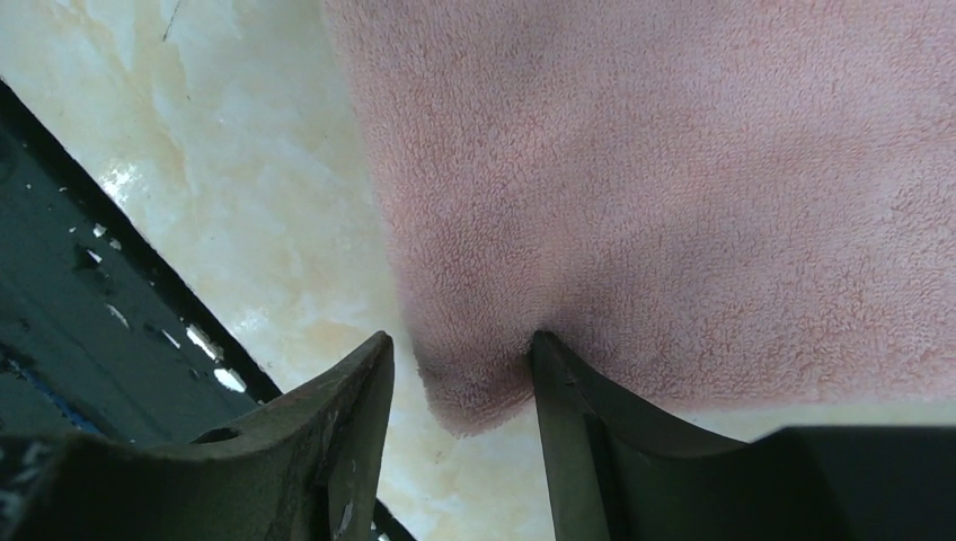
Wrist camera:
**How far forward of the tool tip is the salmon towel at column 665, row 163, along the tool axis? In cm, please. Tell me briefly.**
2.3 centimeters or so.

**How far apart sideways are the gripper tips and the salmon towel, and in what direction? In cm, please. Tell me briefly.**
5.3 centimeters right or so.

